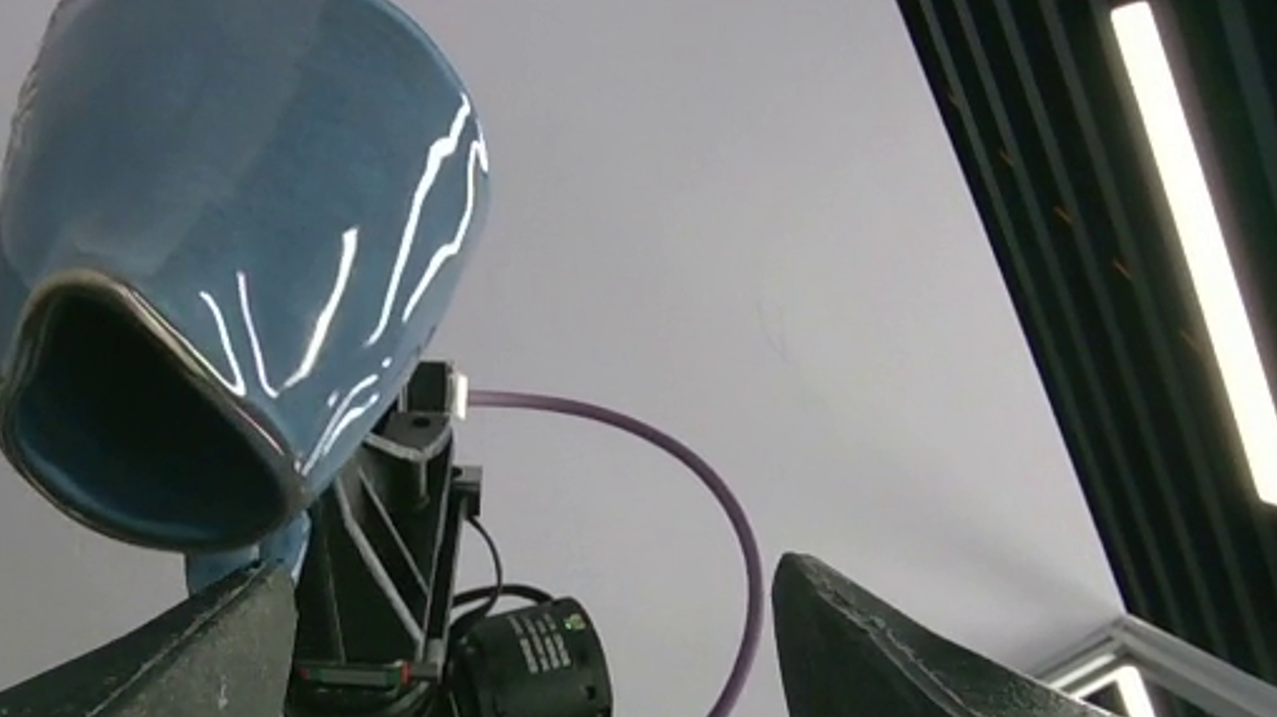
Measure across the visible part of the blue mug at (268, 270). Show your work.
Actual size ≈ 7.8 cm
Opposite edges: (3, 166), (431, 334)
Size in the image = √((431 - 3)² + (334 - 166)²) = 460 px
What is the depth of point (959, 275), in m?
0.803
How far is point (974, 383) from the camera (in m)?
0.822
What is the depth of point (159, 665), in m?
0.099
